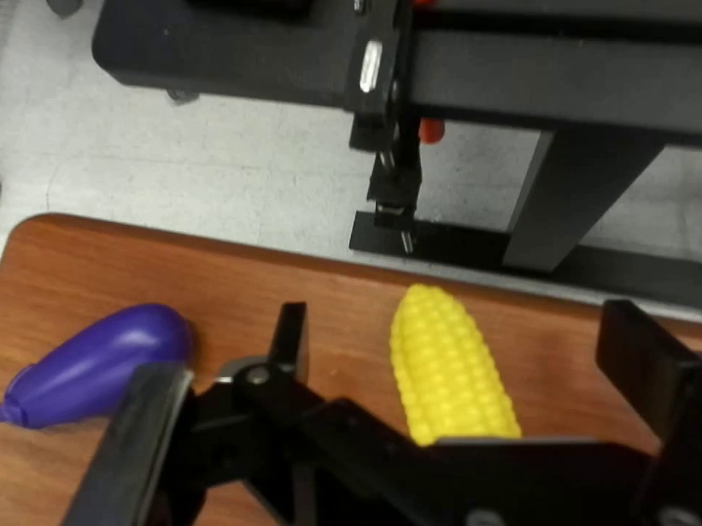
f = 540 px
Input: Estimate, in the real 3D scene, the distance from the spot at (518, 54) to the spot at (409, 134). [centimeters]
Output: Approximately 6.0 cm.
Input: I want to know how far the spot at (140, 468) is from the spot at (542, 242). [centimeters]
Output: ~57.6 cm
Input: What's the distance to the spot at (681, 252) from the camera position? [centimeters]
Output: 88.8 cm.
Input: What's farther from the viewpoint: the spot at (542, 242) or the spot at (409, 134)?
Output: The farther one is the spot at (542, 242).
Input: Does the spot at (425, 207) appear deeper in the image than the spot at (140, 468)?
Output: Yes
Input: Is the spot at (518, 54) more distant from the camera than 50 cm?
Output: No
